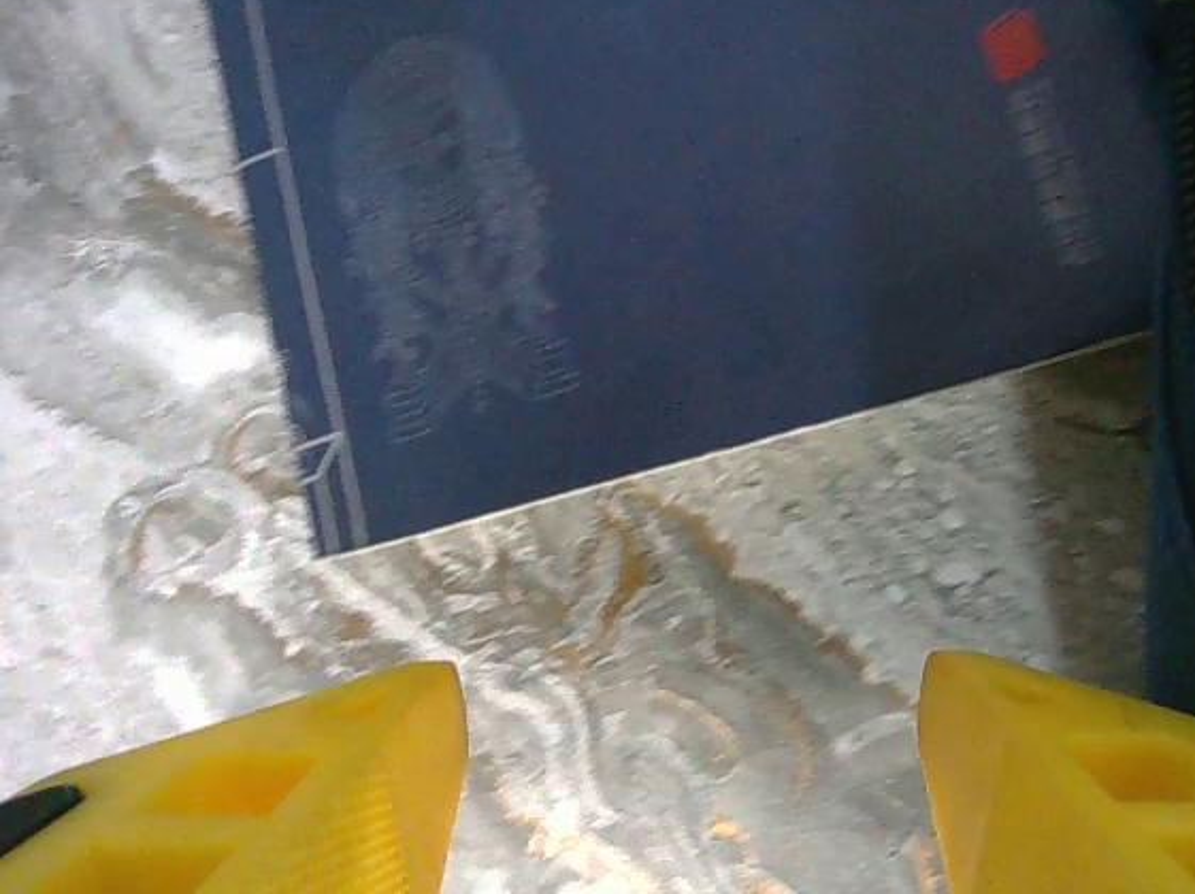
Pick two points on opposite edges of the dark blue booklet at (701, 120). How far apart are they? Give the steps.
True span ≈ 13.2 cm
Edges: (252, 214), (1126, 33)
Span in the image = √((1126 − 252)² + (214 − 33)²) = 893 px
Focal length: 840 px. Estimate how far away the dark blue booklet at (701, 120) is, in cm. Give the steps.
Depth = focal length × true span ÷ span in the image = 840 × 13.2 ÷ 893 = 12.4 cm
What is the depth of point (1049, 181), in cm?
9.8
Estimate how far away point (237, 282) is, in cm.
14.8
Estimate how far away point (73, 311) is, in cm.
15.5
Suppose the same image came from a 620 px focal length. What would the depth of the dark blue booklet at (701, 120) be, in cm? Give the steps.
Depth = focal length × true span ÷ span in the image = 620 × 13.2 ÷ 893 = 9.2 cm
